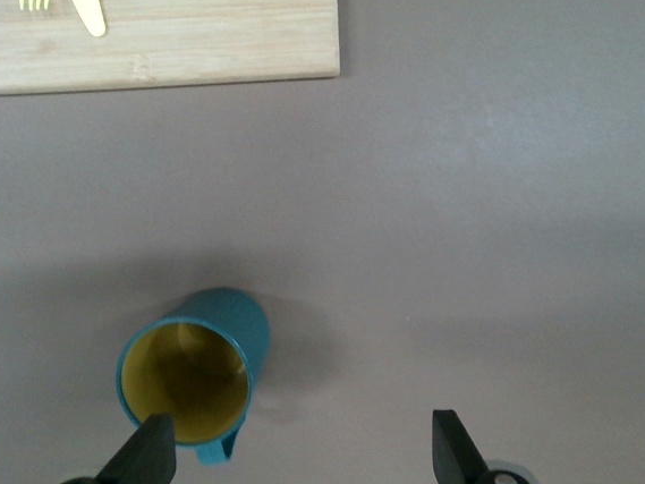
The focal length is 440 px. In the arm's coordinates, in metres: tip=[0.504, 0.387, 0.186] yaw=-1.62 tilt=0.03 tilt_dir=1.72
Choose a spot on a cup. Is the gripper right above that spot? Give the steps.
Cup: pixel (189, 365)
Going straight down, the gripper lands at: (324, 306)
Offset right in the picture ≈ -0.106 m
Offset up in the picture ≈ -0.044 m
Picture right, in the arm's axes = (cos(yaw), sin(yaw)) = (cos(-1.62), sin(-1.62)) = (-0.049, -0.999)
Picture up, in the arm's axes = (-sin(yaw), cos(yaw)) = (0.999, -0.049)
Move = offset right · picture right + offset up · picture up = -0.106 · (-0.049, -0.999) + (-0.044) · (0.999, -0.049) = (-0.039, 0.108) m
Goal = tip + move = (0.504, 0.387) + (-0.039, 0.108) = (0.465, 0.495) m
Length of the move = √((-0.039)² + 0.108²) = 0.115 m
Lined up (within 0.02 m)? 0.115 ≥ 0.02, so no
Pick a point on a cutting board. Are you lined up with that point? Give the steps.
Cutting board: pixel (175, 35)
Going straight down, the gripper lands at: (324, 306)
Offset right in the picture ≈ -0.100 m
Offset up in the picture ≈ 0.197 m
Picture right, in the arm's axes = (cos(yaw), sin(yaw)) = (cos(-1.62), sin(-1.62)) = (-0.049, -0.999)
Picture up, in the arm's axes = (-sin(yaw), cos(yaw)) = (0.999, -0.049)
Move = offset right · picture right + offset up · picture up = -0.100 · (-0.049, -0.999) + 0.197 · (0.999, -0.049) = (0.202, 0.090) m
Goal = tip + move = (0.504, 0.387) + (0.202, 0.090) = (0.706, 0.477) m
Length of the move = √(0.202² + 0.090²) = 0.221 m
Lined up (within 0.02 m)? 0.221 ≥ 0.02, so no
